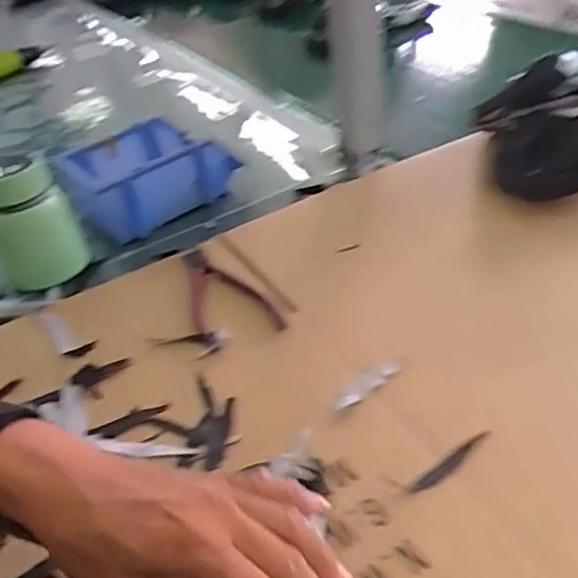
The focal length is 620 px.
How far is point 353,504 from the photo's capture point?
38.0 cm

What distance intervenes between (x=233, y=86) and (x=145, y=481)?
957 millimetres

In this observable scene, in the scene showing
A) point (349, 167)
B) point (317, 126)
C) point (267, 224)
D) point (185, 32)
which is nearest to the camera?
point (267, 224)

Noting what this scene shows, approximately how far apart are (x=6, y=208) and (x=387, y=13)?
2.711 ft

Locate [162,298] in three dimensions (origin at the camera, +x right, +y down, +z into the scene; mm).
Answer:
(-113, 8, 554)

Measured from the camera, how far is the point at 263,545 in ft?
0.933

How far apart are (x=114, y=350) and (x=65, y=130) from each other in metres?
0.634

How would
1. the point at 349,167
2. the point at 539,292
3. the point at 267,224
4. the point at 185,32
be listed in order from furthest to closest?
the point at 185,32
the point at 349,167
the point at 267,224
the point at 539,292

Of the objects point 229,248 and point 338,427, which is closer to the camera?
point 338,427

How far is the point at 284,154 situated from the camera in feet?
3.627

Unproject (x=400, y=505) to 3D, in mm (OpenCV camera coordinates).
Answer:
(68, 132, 376)

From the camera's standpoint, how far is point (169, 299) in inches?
21.67

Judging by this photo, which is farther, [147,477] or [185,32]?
[185,32]

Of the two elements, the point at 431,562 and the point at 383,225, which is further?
the point at 383,225

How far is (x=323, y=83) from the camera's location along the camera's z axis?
45.63 inches

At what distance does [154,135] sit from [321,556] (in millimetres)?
560

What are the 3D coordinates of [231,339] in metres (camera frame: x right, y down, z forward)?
(-0.047, 0.041, 0.505)

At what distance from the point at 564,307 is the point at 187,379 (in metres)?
0.339

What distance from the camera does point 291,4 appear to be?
1251mm

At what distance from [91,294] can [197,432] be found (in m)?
0.209

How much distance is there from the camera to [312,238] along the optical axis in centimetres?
59.2

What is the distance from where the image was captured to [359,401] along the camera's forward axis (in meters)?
0.442

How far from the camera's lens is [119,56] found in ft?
3.889
